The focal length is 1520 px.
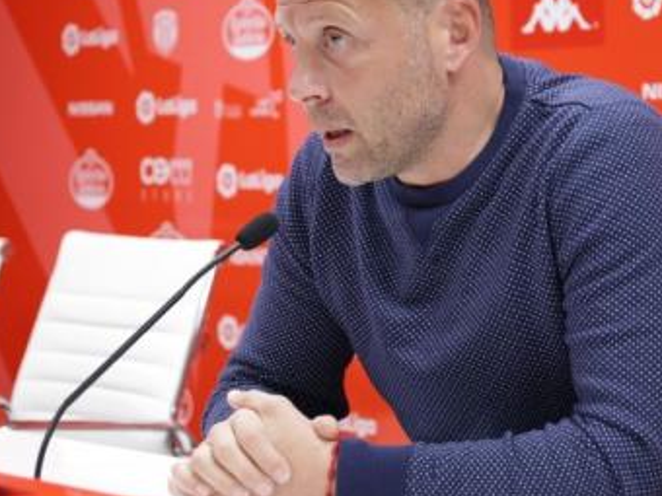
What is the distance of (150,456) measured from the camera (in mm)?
1983

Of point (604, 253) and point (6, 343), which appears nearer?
point (604, 253)

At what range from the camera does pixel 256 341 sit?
2.02 meters

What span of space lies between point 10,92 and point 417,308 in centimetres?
409

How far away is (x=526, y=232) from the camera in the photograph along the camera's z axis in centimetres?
175

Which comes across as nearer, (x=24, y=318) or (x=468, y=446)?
(x=468, y=446)

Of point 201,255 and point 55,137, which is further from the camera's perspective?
point 55,137

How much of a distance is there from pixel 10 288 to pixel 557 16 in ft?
8.19

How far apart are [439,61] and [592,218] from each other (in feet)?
0.93

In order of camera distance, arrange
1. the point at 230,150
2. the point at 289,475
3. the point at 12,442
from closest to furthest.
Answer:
1. the point at 289,475
2. the point at 12,442
3. the point at 230,150

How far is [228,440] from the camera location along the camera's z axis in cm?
154

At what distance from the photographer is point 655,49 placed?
12.5ft

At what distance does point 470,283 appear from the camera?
1795 mm

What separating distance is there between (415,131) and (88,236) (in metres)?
1.90

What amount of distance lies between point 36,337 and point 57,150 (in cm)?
208

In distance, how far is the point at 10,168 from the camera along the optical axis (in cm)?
568

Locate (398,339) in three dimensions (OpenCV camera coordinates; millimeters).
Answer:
(82, 111, 1851)

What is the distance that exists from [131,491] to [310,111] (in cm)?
48

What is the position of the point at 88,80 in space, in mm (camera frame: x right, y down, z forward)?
(-848, -587, 5371)

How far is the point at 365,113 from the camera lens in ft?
5.80

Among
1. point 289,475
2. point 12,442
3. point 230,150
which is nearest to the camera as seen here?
point 289,475

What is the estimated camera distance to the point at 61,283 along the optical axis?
3.52m

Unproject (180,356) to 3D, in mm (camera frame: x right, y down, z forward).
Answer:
(-312, 225, 3182)
